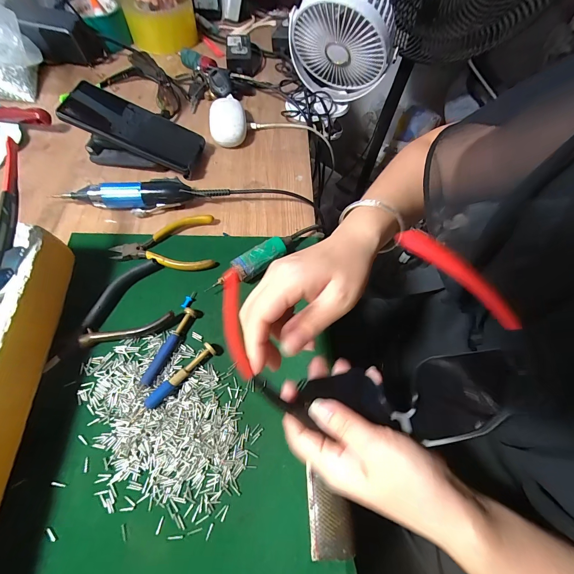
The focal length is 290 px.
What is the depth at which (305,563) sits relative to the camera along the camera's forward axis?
0.769ft

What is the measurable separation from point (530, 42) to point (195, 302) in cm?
141.3

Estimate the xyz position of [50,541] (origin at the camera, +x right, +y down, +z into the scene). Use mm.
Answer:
(-188, 202, 232)

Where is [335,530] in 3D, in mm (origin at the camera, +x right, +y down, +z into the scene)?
(40, 201, 241)

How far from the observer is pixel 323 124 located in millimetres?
508

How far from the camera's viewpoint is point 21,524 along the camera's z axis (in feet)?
0.77

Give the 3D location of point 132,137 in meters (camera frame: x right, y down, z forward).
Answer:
(-0.208, -0.201, 0.393)

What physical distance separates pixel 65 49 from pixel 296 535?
2.636ft

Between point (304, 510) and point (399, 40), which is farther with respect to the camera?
point (399, 40)

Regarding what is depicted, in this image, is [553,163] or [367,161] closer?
[553,163]

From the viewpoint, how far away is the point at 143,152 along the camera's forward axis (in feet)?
1.30

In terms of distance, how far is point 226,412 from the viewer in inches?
11.04

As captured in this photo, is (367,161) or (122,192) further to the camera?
(367,161)

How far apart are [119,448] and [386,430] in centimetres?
23.3

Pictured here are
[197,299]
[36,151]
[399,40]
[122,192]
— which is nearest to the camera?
[197,299]

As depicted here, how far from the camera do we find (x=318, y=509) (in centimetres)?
24.9

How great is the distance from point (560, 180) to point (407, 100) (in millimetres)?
1186

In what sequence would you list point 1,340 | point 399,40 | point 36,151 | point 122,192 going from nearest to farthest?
point 1,340
point 122,192
point 36,151
point 399,40

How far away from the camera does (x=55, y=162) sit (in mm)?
432

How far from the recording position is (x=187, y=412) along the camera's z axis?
277 mm

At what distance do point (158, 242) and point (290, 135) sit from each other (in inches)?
11.15

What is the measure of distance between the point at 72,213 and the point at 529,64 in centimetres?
151.7

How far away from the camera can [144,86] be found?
51.6cm
